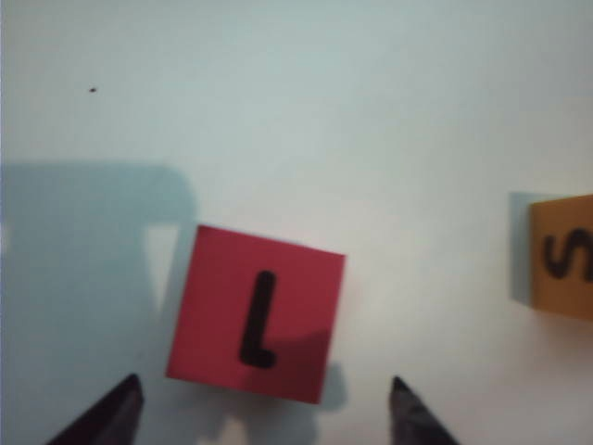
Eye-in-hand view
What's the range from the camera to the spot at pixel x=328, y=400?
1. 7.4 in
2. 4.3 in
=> 1
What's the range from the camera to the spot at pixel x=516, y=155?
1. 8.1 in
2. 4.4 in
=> 1
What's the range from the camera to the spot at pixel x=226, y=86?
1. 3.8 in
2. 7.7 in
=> 2
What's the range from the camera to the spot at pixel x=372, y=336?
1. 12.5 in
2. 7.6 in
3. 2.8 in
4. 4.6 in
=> 2
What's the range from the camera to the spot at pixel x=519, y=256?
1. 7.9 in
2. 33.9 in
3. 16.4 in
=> 1
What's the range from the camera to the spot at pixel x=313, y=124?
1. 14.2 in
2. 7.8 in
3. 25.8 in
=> 2
